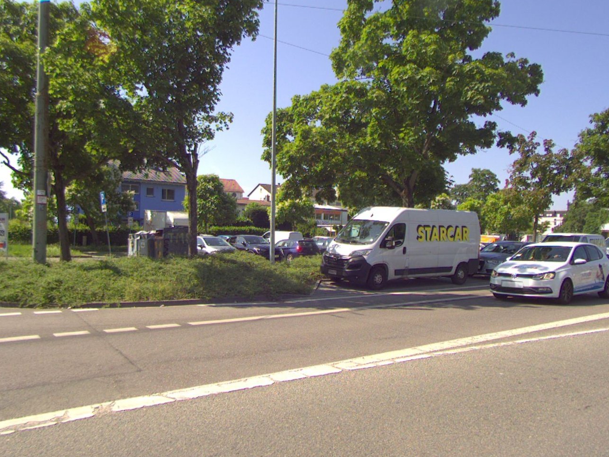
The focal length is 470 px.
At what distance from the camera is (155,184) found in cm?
5113

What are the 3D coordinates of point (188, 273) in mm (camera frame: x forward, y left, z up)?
(11877, 3020, -1124)

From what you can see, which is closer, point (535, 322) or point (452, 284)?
point (535, 322)

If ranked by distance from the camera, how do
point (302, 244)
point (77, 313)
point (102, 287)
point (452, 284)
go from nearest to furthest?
point (77, 313), point (102, 287), point (452, 284), point (302, 244)

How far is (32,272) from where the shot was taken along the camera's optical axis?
9.84 metres

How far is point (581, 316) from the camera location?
9.10 meters

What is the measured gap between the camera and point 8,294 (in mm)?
9089

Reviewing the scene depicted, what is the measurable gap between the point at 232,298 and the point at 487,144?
16.9 meters

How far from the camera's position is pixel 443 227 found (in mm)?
16160

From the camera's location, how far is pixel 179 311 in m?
8.64

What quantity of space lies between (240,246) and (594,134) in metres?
29.8

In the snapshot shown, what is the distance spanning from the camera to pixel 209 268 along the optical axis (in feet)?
39.6

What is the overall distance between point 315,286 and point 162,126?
6169 mm

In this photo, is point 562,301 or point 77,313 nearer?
point 77,313

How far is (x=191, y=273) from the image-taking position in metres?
11.9

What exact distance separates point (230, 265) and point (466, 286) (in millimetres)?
7152

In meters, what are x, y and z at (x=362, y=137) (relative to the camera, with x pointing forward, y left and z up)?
(21.72, -2.58, 3.96)

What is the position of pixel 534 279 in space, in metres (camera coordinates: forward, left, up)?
(12.22, -5.62, -1.22)

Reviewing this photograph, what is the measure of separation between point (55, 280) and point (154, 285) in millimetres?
2090

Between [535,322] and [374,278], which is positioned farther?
[374,278]

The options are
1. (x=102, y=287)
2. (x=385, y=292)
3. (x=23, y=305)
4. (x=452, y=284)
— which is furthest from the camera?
(x=452, y=284)

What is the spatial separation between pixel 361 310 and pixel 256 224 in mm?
41873

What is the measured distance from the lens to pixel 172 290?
10423 mm
